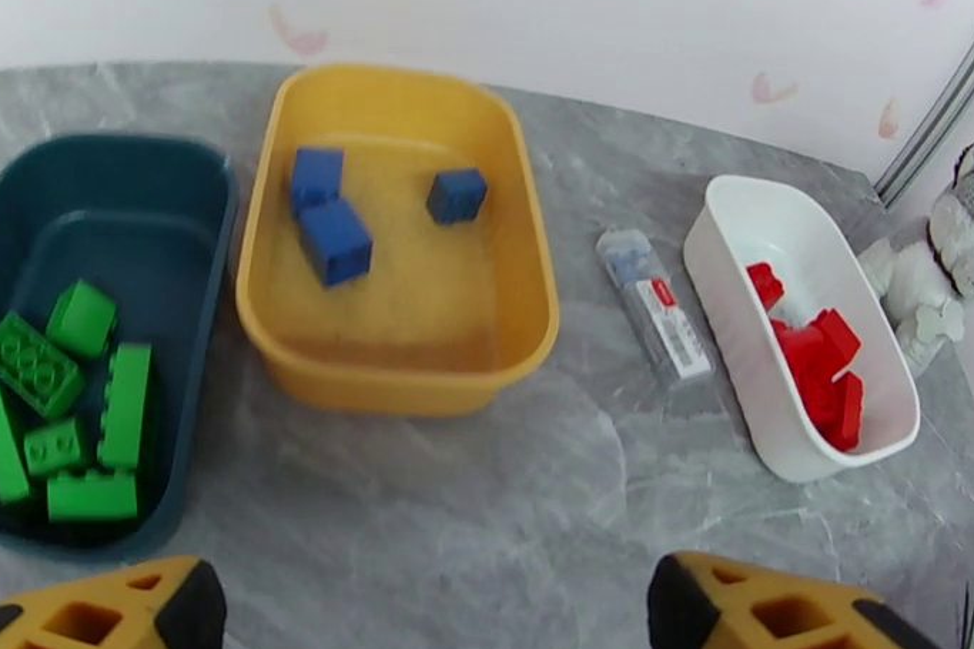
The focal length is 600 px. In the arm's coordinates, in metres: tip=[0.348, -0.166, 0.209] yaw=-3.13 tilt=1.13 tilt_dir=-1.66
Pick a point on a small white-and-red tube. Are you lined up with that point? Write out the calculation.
Small white-and-red tube: pixel (656, 304)
Going straight down, the gripper lands at: (352, 642)
Offset right in the image ≈ 0.190 m
Offset up in the image ≈ 0.212 m
Image right, in the arm's axes = (cos(yaw), sin(yaw)) = (cos(-3.13), sin(-3.13)) = (-1.000, -0.012)
Image up, in the arm's axes = (-sin(yaw), cos(yaw)) = (0.012, -1.000)
Move = offset right × image right + offset up × image up = 0.190 × (-1.000, -0.012) + 0.212 × (0.012, -1.000) = (-0.187, -0.214) m
Target = tip + move = (0.348, -0.166) + (-0.187, -0.214) = (0.161, -0.380) m
Length of the move = √((-0.187)² + (-0.214)²) = 0.284 m
Lined up (within 0.02 m)? 0.284 ≥ 0.02, so no
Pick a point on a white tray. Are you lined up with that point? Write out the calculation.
White tray: pixel (797, 452)
Going straight down, the gripper lands at: (352, 642)
Offset right in the image ≈ 0.264 m
Offset up in the image ≈ 0.092 m
Image right, in the arm's axes = (cos(yaw), sin(yaw)) = (cos(-3.13), sin(-3.13)) = (-1.000, -0.012)
Image up, in the arm's axes = (-sin(yaw), cos(yaw)) = (0.012, -1.000)
Move = offset right × image right + offset up × image up = 0.264 × (-1.000, -0.012) + 0.092 × (0.012, -1.000) = (-0.263, -0.095) m
Target = tip + move = (0.348, -0.166) + (-0.263, -0.095) = (0.085, -0.261) m
Length of the move = √((-0.263)² + (-0.095)²) = 0.280 m
Lined up (within 0.02 m)? 0.280 ≥ 0.02, so no
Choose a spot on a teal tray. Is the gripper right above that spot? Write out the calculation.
Teal tray: pixel (57, 261)
Going straight down, the gripper lands at: (352, 642)
Offset right in the image ≈ -0.209 m
Offset up in the image ≈ 0.196 m
Image right, in the arm's axes = (cos(yaw), sin(yaw)) = (cos(-3.13), sin(-3.13)) = (-1.000, -0.012)
Image up, in the arm's axes = (-sin(yaw), cos(yaw)) = (0.012, -1.000)
Move = offset right × image right + offset up × image up = -0.209 × (-1.000, -0.012) + 0.196 × (0.012, -1.000) = (0.211, -0.193) m
Target = tip + move = (0.348, -0.166) + (0.211, -0.193) = (0.559, -0.359) m
Length of the move = √(0.211² + (-0.193)²) = 0.286 m
Lined up (within 0.02 m)? 0.286 ≥ 0.02, so no
